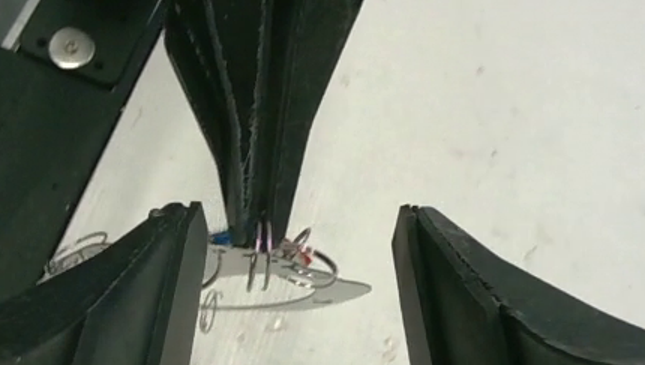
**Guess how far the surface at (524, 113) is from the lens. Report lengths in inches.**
21.0 inches.

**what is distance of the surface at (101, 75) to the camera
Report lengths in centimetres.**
43.1 centimetres.

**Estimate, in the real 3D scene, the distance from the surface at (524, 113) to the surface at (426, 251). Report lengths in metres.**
0.429 metres.

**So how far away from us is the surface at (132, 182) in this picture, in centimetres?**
42.7 centimetres.

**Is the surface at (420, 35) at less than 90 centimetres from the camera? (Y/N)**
Y.

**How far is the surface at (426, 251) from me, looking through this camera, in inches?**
5.3 inches.

